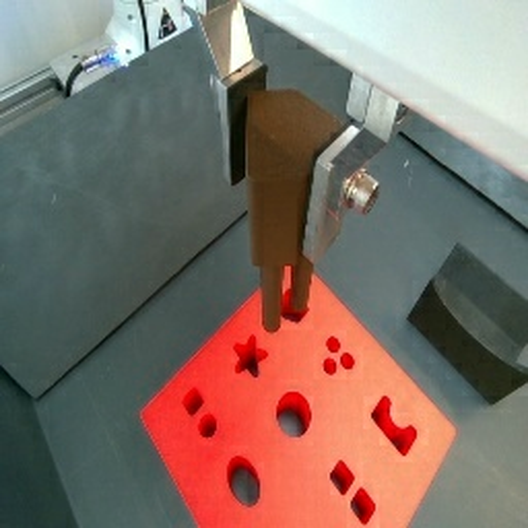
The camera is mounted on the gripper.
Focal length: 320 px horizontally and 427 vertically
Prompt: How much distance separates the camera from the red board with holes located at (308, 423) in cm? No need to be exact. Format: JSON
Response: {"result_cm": 34}

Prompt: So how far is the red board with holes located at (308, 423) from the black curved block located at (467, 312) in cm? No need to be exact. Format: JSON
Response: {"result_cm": 25}

